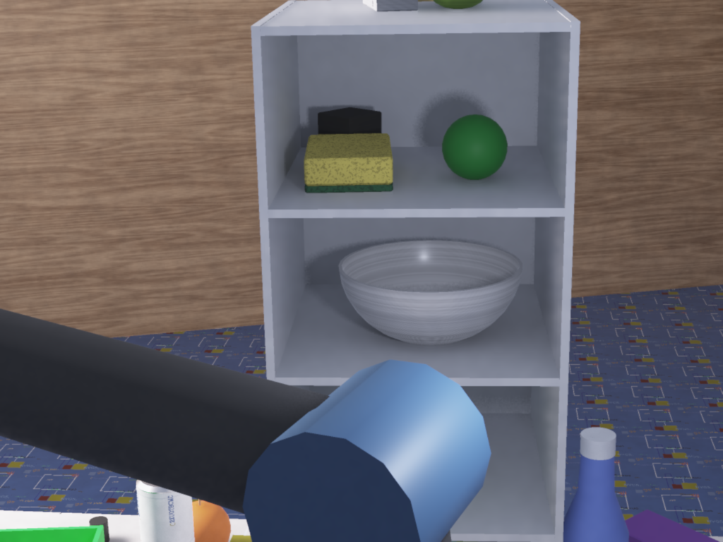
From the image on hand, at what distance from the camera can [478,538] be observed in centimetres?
103.6

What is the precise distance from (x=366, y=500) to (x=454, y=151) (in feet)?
1.936

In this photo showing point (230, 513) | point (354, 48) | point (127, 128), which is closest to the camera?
point (354, 48)

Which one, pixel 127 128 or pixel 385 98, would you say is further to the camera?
pixel 127 128

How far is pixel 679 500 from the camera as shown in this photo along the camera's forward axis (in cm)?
307.6

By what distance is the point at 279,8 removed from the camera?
1.080 metres

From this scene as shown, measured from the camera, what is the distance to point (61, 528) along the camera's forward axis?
1.201 metres

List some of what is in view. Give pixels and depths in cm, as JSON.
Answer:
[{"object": "sponge", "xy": [348, 163], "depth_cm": 100.6}]

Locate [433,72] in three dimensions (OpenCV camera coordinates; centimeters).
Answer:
(7.1, -19.5, 117.9)

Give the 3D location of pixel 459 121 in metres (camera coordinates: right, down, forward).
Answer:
(0.084, -0.128, 1.031)

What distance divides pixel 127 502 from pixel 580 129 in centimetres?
226.7

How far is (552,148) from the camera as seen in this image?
1043 millimetres

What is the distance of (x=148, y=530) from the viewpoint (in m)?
1.181

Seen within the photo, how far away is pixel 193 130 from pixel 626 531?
3315 mm

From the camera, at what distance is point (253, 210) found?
430.7 centimetres

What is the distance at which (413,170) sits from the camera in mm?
1094

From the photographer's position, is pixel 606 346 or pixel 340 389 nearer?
pixel 340 389

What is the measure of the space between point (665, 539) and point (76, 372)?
77.3cm
